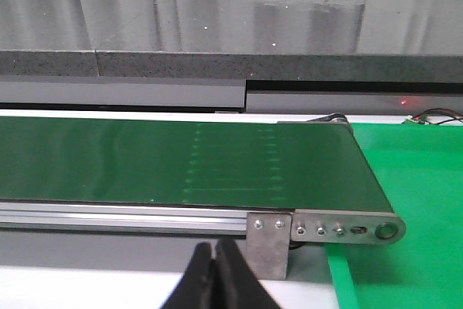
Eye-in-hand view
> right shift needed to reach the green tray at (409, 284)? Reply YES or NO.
YES.
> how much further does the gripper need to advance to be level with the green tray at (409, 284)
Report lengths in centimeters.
16.1
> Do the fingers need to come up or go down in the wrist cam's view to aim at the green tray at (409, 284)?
down
